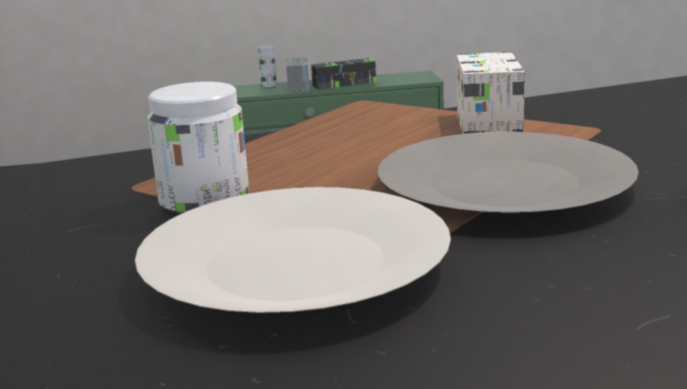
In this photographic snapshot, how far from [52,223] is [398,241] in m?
0.324

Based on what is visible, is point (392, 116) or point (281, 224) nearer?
point (281, 224)

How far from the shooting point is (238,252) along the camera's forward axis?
67.2cm

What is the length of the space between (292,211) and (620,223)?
27.3 centimetres

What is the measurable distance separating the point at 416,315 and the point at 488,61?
1.577 ft

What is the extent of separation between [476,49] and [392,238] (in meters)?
3.396

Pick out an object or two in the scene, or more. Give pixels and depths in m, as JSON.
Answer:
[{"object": "plate", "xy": [508, 172], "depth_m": 0.821}]

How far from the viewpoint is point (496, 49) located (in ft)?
12.973

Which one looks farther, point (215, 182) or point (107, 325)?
point (215, 182)

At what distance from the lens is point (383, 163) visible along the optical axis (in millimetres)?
820

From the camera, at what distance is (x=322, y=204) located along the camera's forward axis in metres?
0.735

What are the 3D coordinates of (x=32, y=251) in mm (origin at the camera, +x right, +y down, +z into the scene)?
(-259, 47, 710)

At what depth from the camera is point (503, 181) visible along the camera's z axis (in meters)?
0.795

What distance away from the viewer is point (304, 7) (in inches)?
149.16

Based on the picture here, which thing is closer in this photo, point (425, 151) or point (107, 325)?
point (107, 325)

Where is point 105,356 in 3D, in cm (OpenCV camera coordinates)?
(-15.0, 10.2, 53.9)

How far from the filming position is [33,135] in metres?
3.835

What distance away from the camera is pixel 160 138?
0.745m
